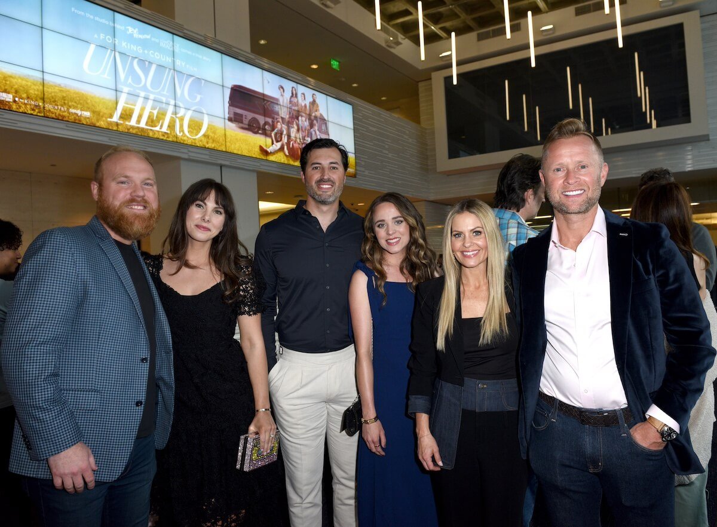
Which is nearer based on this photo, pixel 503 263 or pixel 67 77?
pixel 503 263

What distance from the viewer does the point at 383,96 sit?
15.3 m

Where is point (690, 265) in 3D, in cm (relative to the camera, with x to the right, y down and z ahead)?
(160, 1, 233)

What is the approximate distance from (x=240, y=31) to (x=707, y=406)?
9036mm

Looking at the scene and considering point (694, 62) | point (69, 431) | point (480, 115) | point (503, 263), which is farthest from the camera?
point (480, 115)

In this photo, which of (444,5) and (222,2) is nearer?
(222,2)

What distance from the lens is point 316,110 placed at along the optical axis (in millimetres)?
10375

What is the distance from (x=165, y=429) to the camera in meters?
2.03

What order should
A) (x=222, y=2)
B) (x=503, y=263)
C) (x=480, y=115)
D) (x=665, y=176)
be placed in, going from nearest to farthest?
(x=503, y=263) → (x=665, y=176) → (x=222, y=2) → (x=480, y=115)

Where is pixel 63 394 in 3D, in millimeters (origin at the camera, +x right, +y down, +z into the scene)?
(-968, 428, 1580)

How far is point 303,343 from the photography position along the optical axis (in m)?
2.61

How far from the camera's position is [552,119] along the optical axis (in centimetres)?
1168

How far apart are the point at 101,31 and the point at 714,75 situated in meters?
12.3

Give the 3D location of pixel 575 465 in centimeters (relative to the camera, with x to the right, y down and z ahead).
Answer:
(79, 74, 176)

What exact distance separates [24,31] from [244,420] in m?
6.04

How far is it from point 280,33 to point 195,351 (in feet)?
34.1

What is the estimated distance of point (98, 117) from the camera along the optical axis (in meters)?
6.50

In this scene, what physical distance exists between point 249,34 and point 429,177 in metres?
6.69

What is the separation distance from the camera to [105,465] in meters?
1.65

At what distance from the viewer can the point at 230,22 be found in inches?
341

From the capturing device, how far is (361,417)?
8.20 feet

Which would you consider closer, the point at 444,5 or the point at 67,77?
the point at 67,77

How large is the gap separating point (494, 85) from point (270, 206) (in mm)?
7294
